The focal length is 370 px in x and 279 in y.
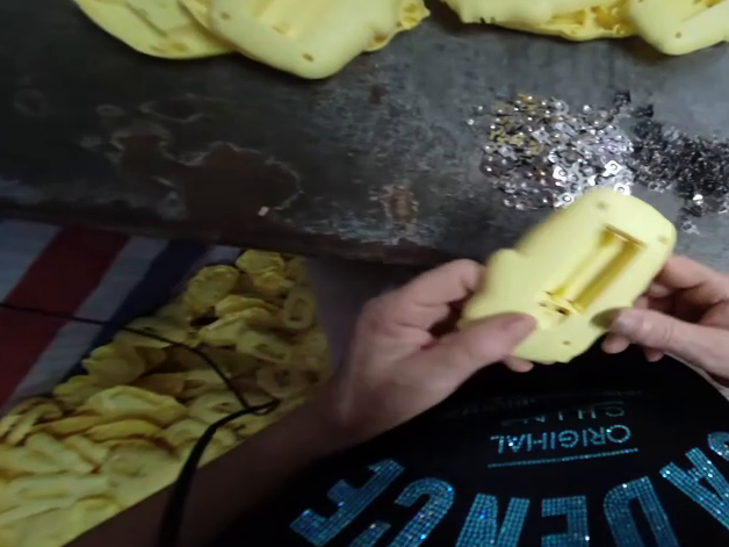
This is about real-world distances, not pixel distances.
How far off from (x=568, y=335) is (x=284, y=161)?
0.23m

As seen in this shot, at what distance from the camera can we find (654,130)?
21.0cm

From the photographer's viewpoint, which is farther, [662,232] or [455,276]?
[455,276]

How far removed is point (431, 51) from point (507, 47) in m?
0.05

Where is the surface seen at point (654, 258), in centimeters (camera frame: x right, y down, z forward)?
(11.2, -1.1, 13.8)

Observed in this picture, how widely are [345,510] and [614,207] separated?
0.19 metres

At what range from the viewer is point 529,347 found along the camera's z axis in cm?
17.6

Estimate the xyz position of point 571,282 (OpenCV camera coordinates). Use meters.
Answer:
(0.080, 0.004, 0.162)

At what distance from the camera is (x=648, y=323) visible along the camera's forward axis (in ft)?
0.46

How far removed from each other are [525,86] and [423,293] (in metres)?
0.20

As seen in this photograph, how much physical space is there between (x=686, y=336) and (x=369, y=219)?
21.3 cm

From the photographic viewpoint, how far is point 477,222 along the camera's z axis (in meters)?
0.25

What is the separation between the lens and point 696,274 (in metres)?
0.14

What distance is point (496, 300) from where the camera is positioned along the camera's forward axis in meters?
0.17

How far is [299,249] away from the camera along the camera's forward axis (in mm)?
300

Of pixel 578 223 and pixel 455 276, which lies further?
pixel 455 276

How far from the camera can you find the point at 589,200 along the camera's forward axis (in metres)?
0.14

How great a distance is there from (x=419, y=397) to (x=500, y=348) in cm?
4.7

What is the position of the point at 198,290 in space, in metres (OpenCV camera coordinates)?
(-0.298, 0.049, 1.163)

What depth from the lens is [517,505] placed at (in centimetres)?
14.2
